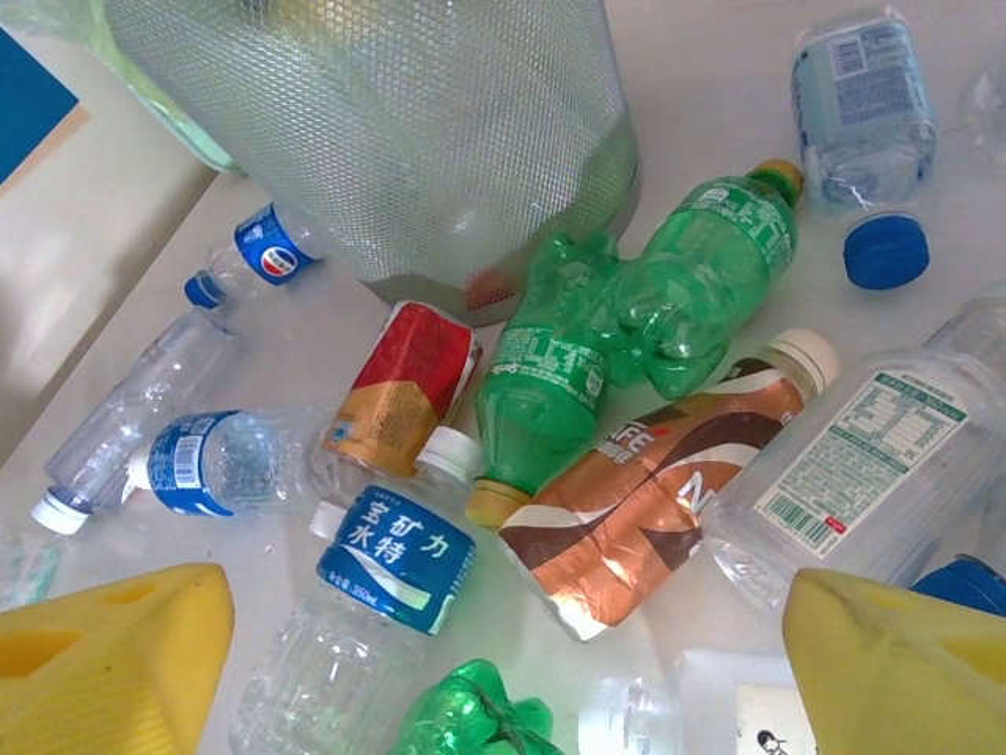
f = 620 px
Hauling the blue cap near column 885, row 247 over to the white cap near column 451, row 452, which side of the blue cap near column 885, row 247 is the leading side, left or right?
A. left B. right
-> A
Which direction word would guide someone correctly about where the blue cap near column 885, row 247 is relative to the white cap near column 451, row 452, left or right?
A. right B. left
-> A
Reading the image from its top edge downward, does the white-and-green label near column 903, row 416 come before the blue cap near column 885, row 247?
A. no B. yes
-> A
